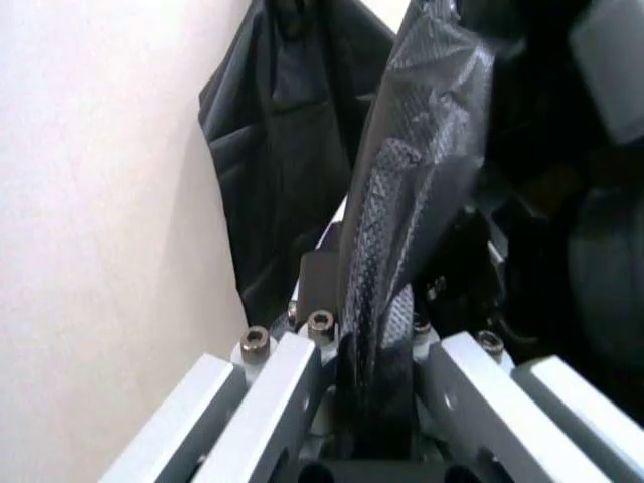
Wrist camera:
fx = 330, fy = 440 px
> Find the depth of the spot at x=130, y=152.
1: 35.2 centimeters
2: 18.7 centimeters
1
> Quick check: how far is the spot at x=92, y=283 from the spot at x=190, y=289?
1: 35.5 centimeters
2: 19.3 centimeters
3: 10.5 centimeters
3
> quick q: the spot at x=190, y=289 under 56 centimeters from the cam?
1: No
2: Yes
2
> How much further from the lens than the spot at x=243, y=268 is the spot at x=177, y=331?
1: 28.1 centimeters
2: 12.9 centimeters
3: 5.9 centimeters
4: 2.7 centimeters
3
